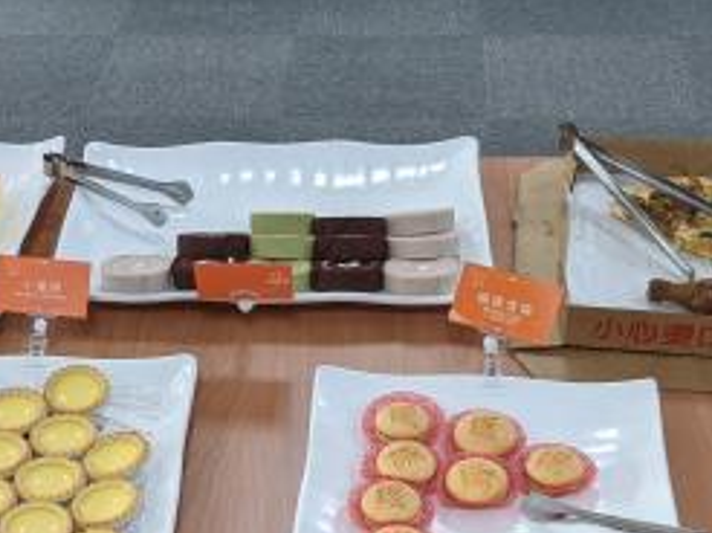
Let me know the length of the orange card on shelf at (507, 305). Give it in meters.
About 0.086 m
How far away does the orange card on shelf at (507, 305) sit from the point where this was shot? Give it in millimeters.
About 1537 mm
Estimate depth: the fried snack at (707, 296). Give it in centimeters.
About 155.2 cm
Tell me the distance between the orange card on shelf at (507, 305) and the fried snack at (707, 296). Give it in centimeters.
About 16.4 cm
